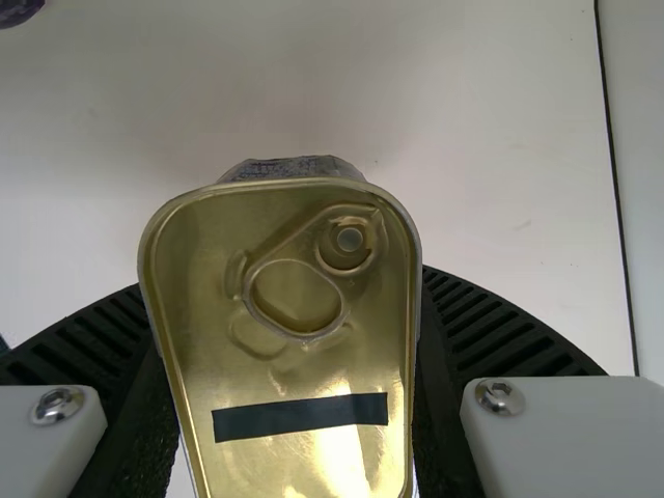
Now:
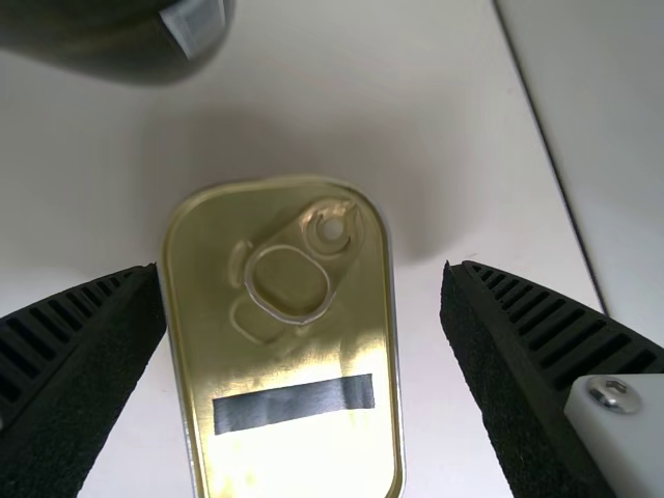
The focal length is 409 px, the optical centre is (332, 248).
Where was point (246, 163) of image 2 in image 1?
[353, 34]
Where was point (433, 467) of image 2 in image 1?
hidden
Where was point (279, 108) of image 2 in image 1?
out of view
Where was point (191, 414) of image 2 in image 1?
moved
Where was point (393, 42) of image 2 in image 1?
out of view
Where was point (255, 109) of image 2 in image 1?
out of view
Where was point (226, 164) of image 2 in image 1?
[337, 32]
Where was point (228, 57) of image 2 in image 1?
out of view
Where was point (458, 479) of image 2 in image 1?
hidden
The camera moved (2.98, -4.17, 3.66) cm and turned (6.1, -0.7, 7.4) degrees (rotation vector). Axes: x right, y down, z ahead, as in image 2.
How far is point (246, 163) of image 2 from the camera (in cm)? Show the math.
In image 1: (353, 34)
Lens distortion: small
Without the rotation = (353, 34) rotated by (-6.1, 0.7, -7.4) degrees = (333, 85)
Parallax in x = 333 - 246 = 87 px
Pixels from centre = 333 - 332 = 1 px
Depth = (focal length * move right - pixels from centre * move ahead) / parallax = (409 * 2.98 - 1 * 3.66) / 87 = (1218.82 - 3.66) / 87 = 1215.16 / 87 = 14.0 cm
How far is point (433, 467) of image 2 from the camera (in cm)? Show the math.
In image 1: hidden, so can't triangulate
Depth by eye: about 16.9 cm
